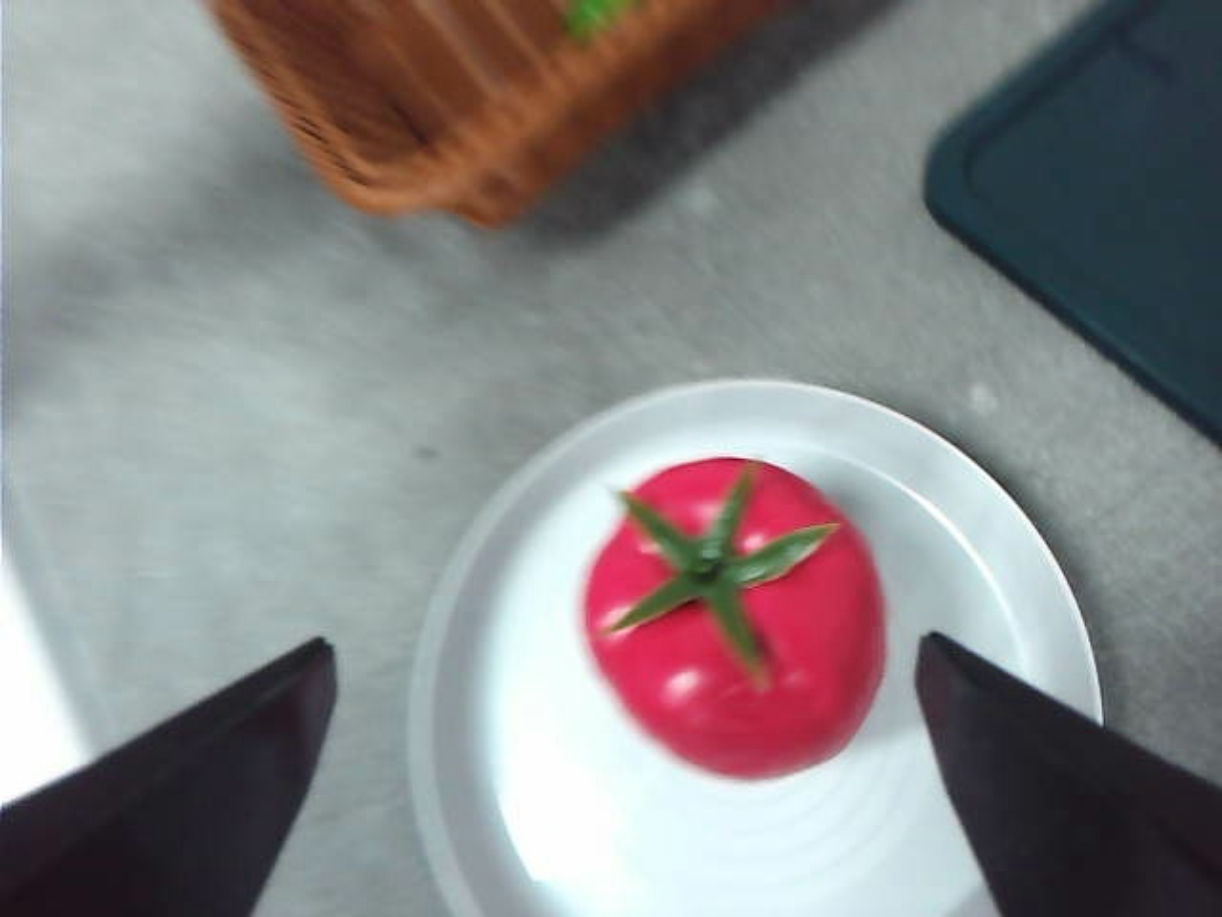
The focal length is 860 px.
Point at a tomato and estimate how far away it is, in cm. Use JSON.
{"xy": [736, 639], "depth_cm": 19.1}
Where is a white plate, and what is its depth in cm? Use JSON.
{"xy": [554, 810], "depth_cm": 25.4}
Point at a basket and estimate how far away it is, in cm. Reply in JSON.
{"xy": [455, 106], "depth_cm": 36.0}
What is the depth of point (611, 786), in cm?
25.2
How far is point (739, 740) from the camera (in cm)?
19.4
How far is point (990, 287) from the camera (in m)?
0.275
